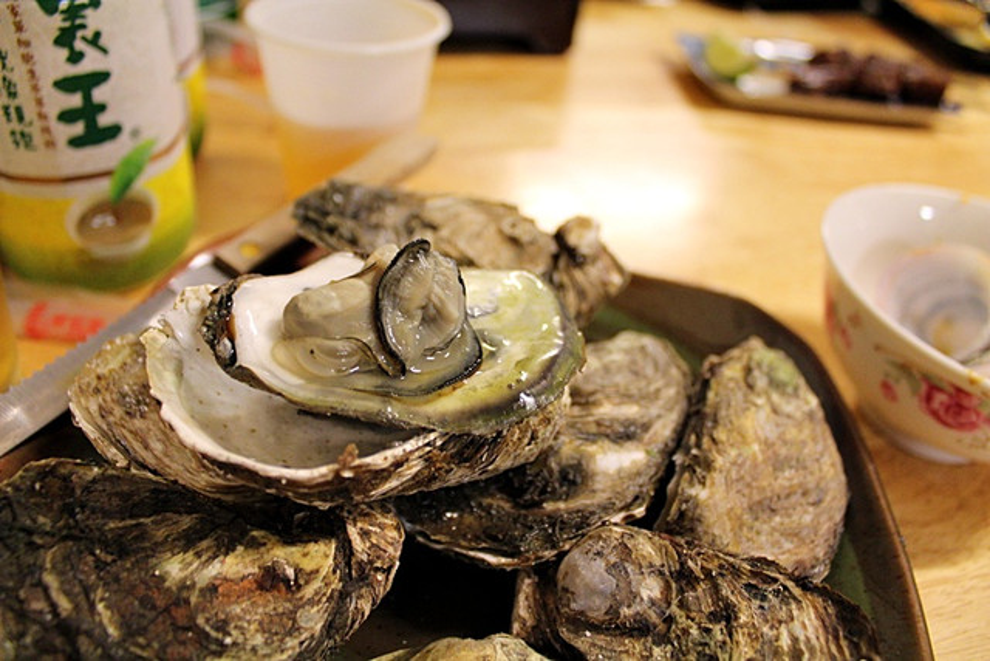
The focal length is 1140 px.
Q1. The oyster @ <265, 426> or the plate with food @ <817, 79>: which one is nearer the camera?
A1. the oyster

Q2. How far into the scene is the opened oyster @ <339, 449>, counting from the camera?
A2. 272 mm

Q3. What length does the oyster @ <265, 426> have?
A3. 111 mm

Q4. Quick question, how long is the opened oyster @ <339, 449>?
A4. 122 mm

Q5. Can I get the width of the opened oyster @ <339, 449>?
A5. 58 mm

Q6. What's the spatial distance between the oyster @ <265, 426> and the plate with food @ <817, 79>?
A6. 529 mm

